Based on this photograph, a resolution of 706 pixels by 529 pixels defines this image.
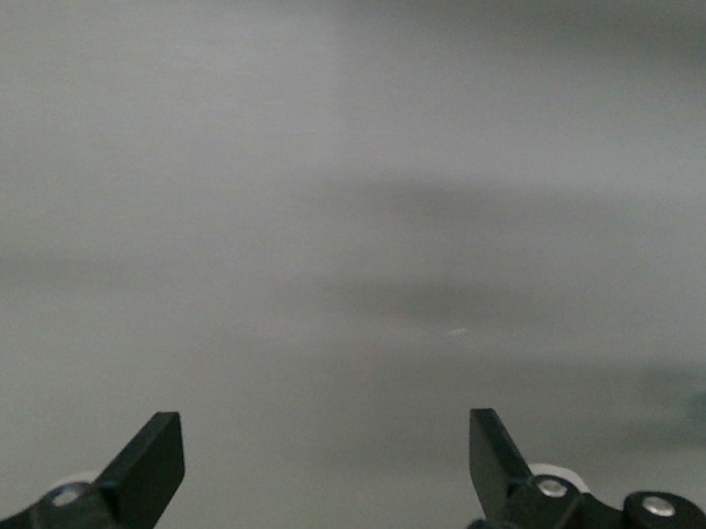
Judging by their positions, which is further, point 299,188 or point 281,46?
point 299,188

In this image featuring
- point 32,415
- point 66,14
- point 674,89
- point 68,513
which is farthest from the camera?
point 32,415

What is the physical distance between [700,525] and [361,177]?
363mm

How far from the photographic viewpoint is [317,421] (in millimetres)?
509

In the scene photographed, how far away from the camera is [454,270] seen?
45.9 centimetres

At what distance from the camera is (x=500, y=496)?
0.119 meters

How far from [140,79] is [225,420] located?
33.1 centimetres

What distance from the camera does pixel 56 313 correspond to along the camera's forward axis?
46.4 centimetres

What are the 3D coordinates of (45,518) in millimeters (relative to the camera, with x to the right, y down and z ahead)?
(-62, 51, 100)

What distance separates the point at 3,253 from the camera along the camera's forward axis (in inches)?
17.48

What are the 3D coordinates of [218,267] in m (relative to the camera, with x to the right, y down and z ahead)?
(-0.123, 0.003, 0.453)

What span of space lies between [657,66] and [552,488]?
425 mm

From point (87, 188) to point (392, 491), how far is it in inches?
17.01

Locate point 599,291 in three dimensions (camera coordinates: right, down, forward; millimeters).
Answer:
(238, 26, 470)

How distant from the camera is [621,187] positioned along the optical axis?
0.437m

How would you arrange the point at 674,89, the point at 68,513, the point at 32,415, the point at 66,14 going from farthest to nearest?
the point at 32,415, the point at 674,89, the point at 66,14, the point at 68,513

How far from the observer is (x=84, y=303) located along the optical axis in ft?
1.514

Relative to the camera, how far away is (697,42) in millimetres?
399

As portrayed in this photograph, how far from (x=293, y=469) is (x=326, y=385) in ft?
0.359

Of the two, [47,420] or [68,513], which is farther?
[47,420]

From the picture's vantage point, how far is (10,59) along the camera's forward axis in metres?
0.392

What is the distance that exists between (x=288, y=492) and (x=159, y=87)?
42.6 cm

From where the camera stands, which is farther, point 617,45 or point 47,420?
point 47,420
